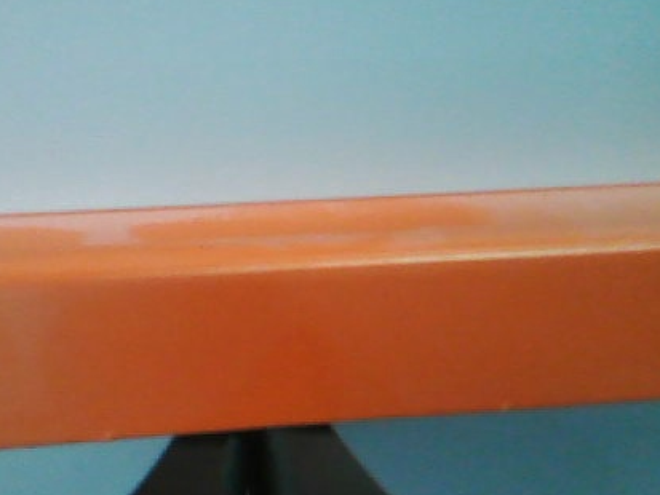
Using depth, how far is the orange bar seen at (267, 331) from point (377, 211), in centimeters? Just the number.
=> 3.3
How far into the scene is the orange bar seen at (267, 331), counting from the camera, in centimeters? Just the number.
=> 9.2
If I'm looking through this camera, how far away is point (72, 457), in centimeters? Just the number.
=> 18.3
